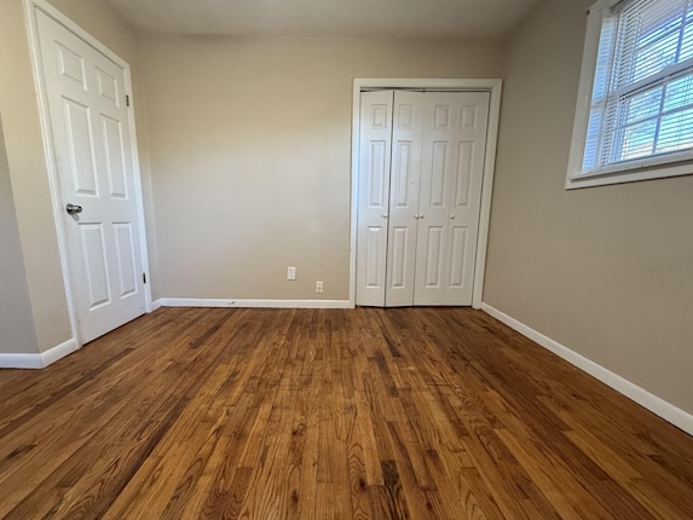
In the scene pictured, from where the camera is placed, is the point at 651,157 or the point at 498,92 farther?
the point at 498,92

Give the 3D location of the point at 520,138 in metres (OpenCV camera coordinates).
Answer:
(1.40, -0.98, 2.52)

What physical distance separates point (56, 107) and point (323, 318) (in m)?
2.34

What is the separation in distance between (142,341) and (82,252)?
74 cm

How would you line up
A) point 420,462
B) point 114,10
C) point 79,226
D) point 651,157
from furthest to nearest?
point 114,10
point 79,226
point 651,157
point 420,462

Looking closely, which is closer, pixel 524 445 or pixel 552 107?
pixel 524 445

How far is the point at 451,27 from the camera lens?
100 inches

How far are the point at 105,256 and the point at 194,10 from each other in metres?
2.01

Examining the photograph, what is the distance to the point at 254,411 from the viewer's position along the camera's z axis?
131 centimetres

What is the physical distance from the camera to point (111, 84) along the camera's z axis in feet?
7.44

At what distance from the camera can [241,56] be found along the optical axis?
8.66ft

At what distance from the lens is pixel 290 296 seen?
2938mm

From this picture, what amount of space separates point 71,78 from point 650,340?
366 cm

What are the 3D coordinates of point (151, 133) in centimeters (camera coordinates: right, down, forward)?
(-182, -116, 268)

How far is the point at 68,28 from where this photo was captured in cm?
185

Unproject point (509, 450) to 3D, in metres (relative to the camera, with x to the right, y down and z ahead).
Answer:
(0.63, 0.74, 1.15)

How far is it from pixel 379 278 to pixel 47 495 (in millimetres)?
2526

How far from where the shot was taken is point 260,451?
3.54 feet

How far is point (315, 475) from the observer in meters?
0.98

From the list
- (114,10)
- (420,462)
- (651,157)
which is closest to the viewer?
(420,462)

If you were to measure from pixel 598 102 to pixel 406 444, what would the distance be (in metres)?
2.21

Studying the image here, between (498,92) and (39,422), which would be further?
(498,92)

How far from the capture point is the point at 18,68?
5.09 ft
